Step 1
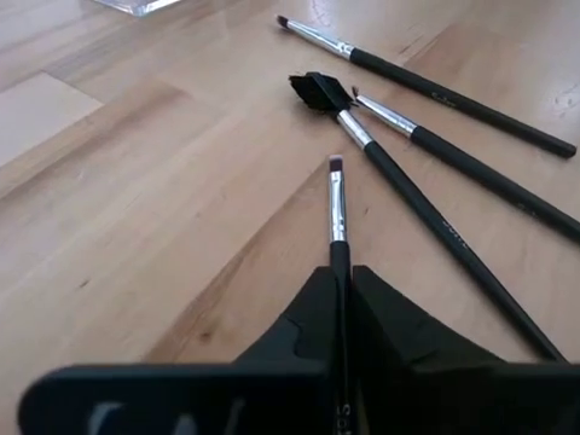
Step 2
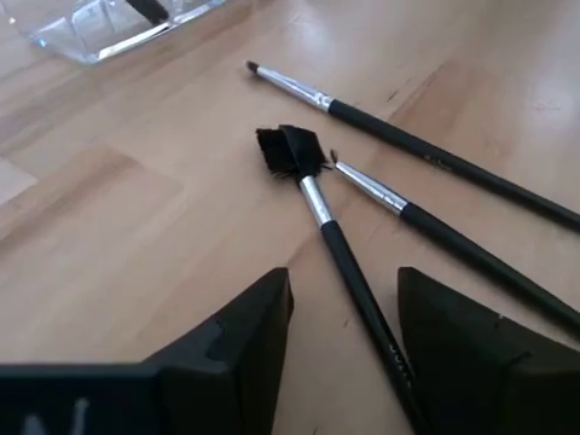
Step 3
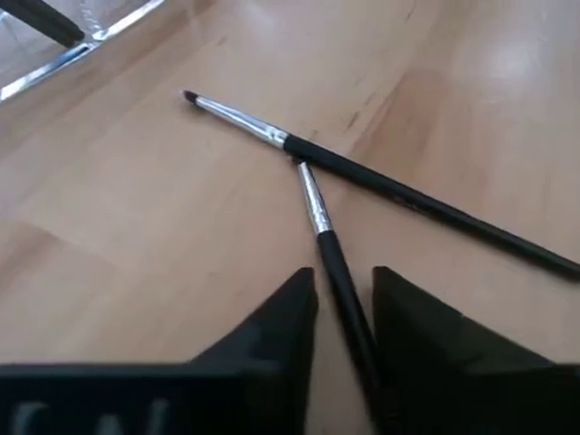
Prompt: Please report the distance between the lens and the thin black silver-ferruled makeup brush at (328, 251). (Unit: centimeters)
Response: 11 cm

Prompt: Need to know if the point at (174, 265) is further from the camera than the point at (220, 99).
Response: no

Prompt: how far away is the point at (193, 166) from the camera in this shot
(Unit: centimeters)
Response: 13 cm

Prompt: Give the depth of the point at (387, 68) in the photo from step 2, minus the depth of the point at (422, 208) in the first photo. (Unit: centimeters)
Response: 7 cm

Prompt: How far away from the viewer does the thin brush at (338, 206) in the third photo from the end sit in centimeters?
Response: 11 cm

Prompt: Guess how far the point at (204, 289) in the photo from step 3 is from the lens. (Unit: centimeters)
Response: 11 cm

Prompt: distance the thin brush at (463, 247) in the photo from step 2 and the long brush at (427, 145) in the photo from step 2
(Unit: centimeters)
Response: 4 cm

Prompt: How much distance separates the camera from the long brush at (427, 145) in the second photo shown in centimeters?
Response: 13 cm

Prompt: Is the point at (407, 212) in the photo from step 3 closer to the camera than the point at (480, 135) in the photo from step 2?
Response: yes

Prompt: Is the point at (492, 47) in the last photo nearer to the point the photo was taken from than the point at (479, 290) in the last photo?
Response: no

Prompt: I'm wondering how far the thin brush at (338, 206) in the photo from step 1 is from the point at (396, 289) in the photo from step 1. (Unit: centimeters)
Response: 3 cm

